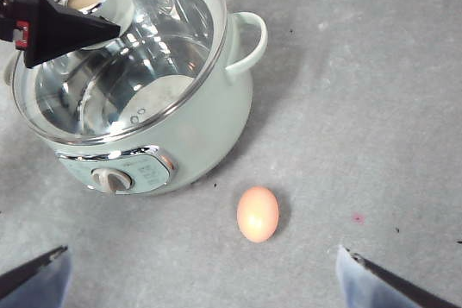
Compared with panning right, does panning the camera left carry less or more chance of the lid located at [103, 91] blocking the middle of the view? More
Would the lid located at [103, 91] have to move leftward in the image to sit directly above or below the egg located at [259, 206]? No
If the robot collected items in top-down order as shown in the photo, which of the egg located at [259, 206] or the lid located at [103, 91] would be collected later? The egg
